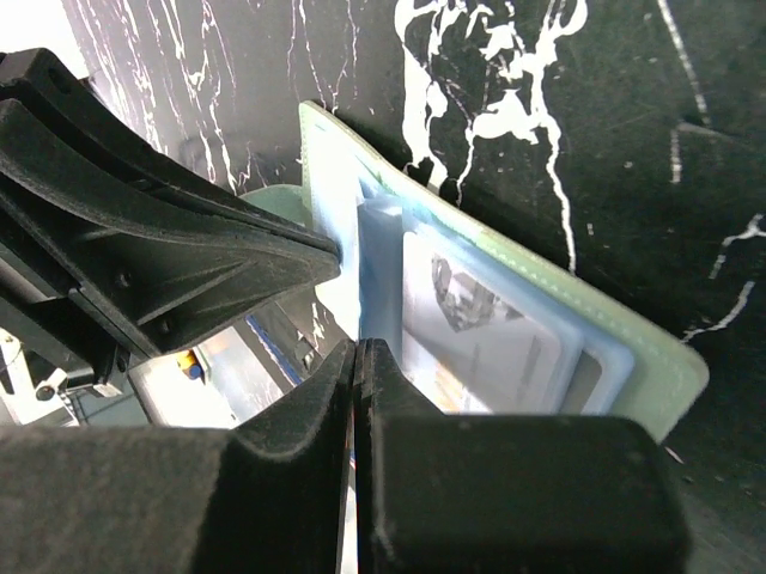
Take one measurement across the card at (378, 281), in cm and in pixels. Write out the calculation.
Physical span ≈ 1.4 cm
Endpoints: (359, 281), (402, 281)
Span in the image = 402 - 359 = 43 px
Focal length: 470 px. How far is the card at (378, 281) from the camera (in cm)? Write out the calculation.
Distance = focal length * physical span / span in the image = 470 * 1.4 / 43 = 15.3 cm
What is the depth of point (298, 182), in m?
0.216
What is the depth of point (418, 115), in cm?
13.5
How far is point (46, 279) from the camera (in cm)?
13.7
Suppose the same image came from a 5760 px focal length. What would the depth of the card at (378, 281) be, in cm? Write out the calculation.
Distance = focal length * physical span / span in the image = 5760 * 1.4 / 43 = 187.5 cm
